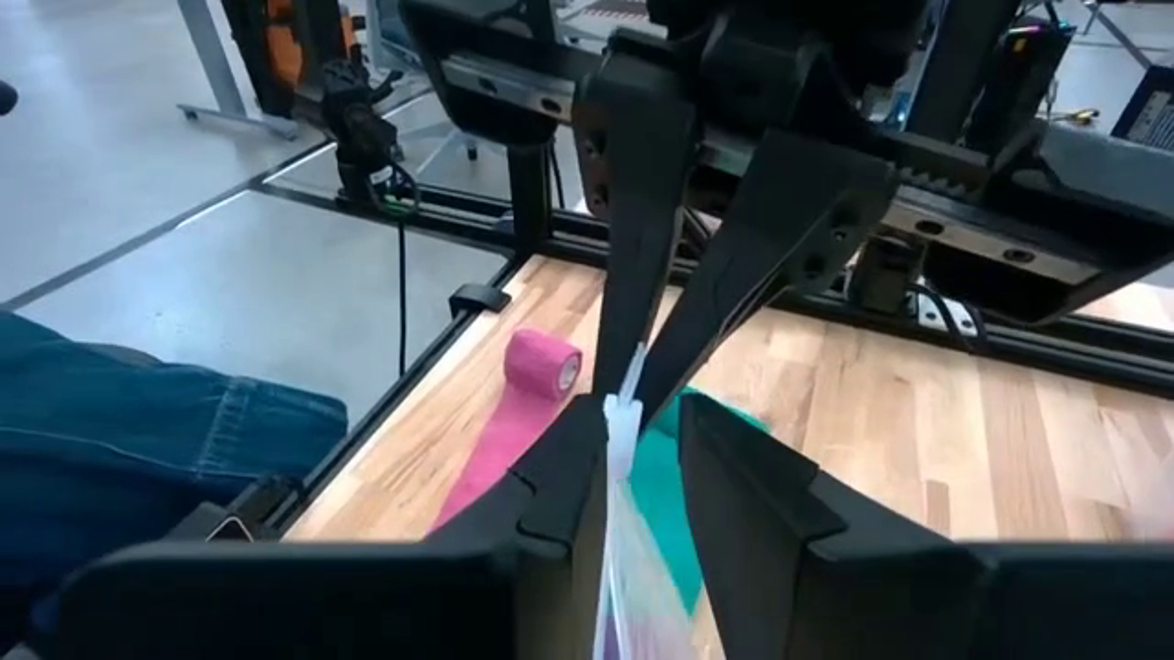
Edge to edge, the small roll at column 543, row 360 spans 6.2 centimeters.
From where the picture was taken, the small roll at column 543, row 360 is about 49.0 centimeters away.
